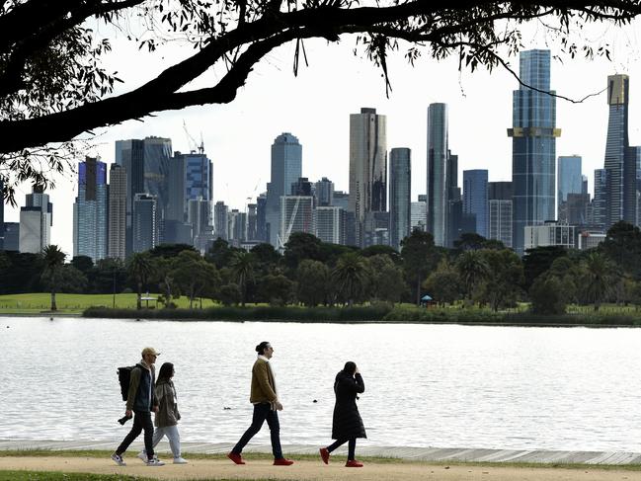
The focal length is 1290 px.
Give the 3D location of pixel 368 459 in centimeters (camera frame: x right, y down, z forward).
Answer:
(94, 425, 2502)

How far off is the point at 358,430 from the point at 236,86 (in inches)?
350

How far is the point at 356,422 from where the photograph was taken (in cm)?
2203

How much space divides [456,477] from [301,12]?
9.09 metres

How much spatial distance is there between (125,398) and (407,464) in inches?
219

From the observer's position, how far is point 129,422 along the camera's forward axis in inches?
1825

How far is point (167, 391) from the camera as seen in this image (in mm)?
22094

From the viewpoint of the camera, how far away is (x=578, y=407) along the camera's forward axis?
5891cm

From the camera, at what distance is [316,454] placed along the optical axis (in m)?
26.8

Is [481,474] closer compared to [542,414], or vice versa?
[481,474]

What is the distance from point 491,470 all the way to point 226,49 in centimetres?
1073

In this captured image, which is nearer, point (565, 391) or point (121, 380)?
point (121, 380)

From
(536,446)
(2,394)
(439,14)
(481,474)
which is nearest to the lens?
(439,14)

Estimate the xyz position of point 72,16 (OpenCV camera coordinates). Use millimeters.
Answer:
(-3058, -2766, 15938)

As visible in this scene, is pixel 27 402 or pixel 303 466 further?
pixel 27 402

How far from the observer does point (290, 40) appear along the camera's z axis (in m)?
15.0

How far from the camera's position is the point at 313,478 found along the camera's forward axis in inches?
788

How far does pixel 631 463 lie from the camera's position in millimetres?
25797

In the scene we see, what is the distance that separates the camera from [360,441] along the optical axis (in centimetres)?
3825

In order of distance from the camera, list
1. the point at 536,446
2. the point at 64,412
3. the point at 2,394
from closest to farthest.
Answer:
the point at 536,446, the point at 64,412, the point at 2,394

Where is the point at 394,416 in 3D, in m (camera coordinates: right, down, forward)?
(2.97, 7.05, 51.81)

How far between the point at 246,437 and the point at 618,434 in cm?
2580

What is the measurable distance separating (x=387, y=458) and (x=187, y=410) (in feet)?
94.5
